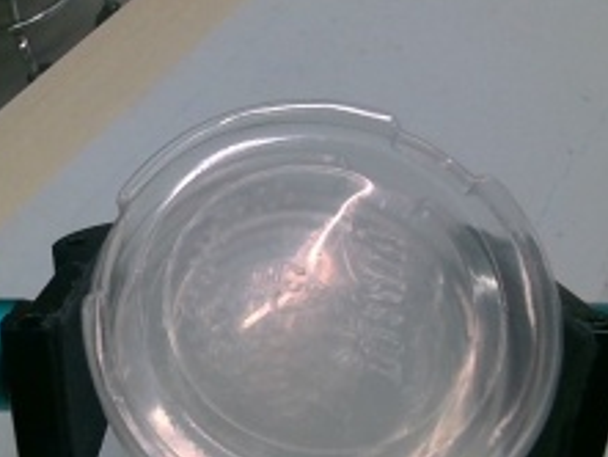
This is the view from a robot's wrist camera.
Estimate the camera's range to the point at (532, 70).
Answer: Approximately 341 mm.
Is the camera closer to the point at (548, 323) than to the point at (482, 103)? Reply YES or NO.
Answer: YES
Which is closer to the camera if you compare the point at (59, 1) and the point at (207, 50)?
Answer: The point at (207, 50) is the nearer one.
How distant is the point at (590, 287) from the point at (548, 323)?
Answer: Straight line: 215 mm.
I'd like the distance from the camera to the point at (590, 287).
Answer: Roughly 278 mm from the viewpoint.
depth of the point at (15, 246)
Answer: Its depth is about 270 mm.
